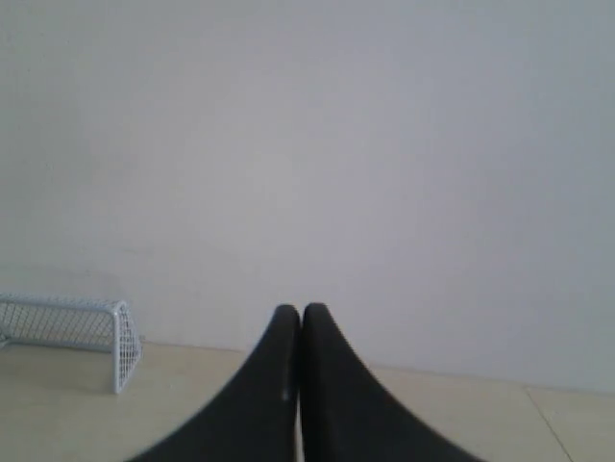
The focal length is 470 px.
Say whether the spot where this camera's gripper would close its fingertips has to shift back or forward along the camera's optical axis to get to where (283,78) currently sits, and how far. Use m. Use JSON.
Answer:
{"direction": "forward", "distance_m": 0.478}

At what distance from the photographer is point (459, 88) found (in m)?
0.594

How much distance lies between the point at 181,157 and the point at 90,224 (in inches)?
6.50

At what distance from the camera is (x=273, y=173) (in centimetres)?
63.4

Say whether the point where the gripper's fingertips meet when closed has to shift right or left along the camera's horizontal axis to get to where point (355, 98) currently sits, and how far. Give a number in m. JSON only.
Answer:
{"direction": "right", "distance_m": 0.063}

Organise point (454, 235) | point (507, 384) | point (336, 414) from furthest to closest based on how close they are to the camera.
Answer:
point (507, 384)
point (454, 235)
point (336, 414)

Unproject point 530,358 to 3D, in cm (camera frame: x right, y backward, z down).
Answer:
(33.2, -70.7, 21.8)

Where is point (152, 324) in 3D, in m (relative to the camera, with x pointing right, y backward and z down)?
(-0.230, -0.713, 0.170)

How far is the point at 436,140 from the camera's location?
615 millimetres

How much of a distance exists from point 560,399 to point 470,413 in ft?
0.525

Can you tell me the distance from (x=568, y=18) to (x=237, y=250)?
50.7 centimetres

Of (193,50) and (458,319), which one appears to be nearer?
(193,50)

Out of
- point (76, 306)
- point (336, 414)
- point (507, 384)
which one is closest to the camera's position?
point (336, 414)

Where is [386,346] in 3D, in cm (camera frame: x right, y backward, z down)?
(12.0, -71.1, 20.1)

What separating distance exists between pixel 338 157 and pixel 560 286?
36.2 cm

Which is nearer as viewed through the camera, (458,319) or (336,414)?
(336,414)

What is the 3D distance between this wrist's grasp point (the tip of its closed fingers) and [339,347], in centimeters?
2.9

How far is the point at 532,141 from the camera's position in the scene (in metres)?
0.611

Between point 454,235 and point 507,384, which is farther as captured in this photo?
point 507,384

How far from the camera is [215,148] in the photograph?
627mm

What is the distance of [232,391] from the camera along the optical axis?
0.077 m

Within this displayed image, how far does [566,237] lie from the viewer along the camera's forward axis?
647mm

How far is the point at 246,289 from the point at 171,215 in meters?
0.150

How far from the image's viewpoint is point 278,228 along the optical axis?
25.88 inches

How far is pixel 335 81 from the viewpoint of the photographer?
1.959 ft

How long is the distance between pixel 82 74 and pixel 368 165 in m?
0.383

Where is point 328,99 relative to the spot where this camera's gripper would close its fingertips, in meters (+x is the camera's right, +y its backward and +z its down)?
(0.028, -0.483, -0.174)
